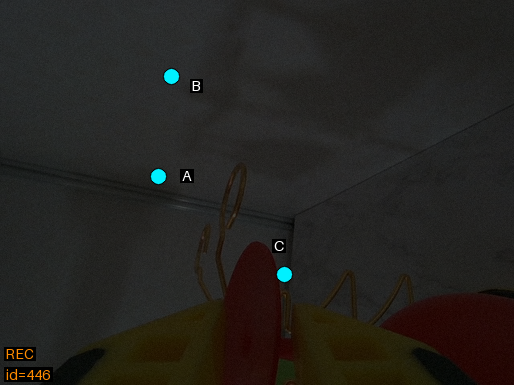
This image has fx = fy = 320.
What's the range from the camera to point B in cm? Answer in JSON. {"estimate_cm": 36.2}
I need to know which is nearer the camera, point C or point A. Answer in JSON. {"estimate": "point A"}
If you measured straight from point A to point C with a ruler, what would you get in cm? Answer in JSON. {"estimate_cm": 45.4}
